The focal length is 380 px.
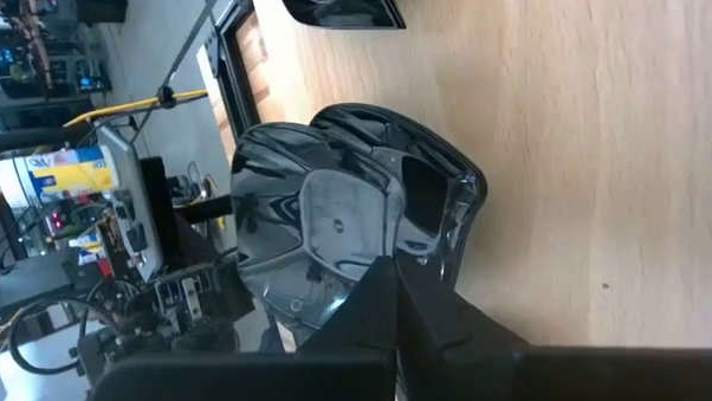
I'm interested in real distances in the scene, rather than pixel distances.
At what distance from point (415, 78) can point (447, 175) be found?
43mm

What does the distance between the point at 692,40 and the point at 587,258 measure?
2.32 inches

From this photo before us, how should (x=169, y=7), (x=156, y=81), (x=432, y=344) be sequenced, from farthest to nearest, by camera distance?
(x=156, y=81)
(x=169, y=7)
(x=432, y=344)

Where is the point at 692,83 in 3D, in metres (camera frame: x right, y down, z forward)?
(0.074, -0.026, 0.083)

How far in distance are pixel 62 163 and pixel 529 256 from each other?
1.02 m

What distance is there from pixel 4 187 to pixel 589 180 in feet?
3.46

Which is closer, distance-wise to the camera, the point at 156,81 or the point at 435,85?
the point at 435,85

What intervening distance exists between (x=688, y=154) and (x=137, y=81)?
535.8cm

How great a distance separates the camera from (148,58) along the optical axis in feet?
13.09

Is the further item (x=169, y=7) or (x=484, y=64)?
(x=169, y=7)

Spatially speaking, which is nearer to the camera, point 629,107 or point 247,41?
point 629,107

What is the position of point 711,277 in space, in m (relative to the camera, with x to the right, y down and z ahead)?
(0.084, 0.018, 0.089)

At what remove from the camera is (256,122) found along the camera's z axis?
58.7cm

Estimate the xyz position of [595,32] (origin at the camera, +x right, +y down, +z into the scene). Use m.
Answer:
(0.060, -0.042, 0.095)

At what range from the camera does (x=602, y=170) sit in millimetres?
102

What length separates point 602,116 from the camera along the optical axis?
9.9 cm

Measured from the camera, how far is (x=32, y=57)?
474.4 cm

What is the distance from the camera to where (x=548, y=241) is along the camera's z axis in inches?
4.67

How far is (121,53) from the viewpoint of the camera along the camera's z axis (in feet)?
15.62

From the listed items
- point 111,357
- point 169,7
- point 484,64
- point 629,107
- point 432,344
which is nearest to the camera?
point 432,344

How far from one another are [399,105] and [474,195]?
52mm

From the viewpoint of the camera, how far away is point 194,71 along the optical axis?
311.6 cm

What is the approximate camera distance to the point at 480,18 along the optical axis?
0.385ft
